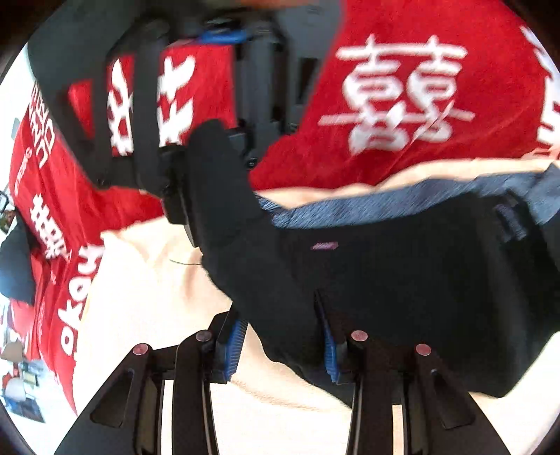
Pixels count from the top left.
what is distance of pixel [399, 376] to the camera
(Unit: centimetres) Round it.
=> 6 cm
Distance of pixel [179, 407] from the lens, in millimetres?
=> 41 mm
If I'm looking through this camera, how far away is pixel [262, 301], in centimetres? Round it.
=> 9 cm
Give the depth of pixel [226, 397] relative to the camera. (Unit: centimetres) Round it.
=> 21 cm
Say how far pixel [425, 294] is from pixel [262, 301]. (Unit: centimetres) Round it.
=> 21 cm
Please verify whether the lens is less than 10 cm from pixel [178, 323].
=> no
